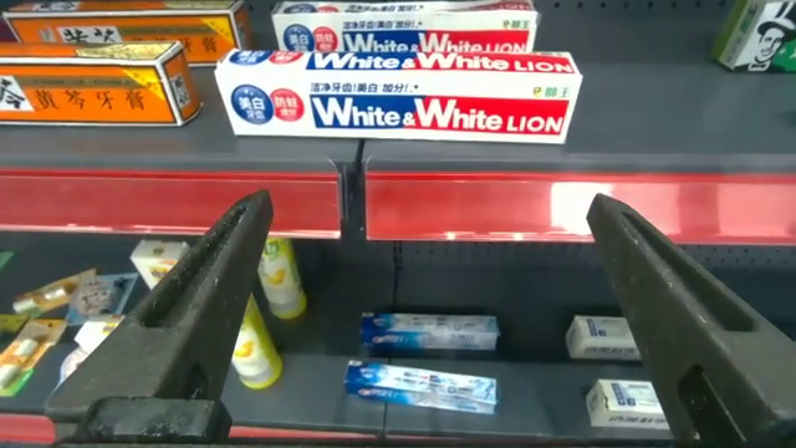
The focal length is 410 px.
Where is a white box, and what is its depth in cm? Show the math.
Pixel: (493, 97)
Endpoints: (220, 94), (576, 98)
Size in the image = sqrt((576 - 220)^2 + (98 - 94)^2) = 356 px
Real size: about 20.8 cm
Distance from the camera = focal length * real size / size in the image = 410 * 20.8 / 356 = 24.0 cm
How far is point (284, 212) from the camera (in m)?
0.243
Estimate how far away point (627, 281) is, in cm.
10.8
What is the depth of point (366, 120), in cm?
24.7
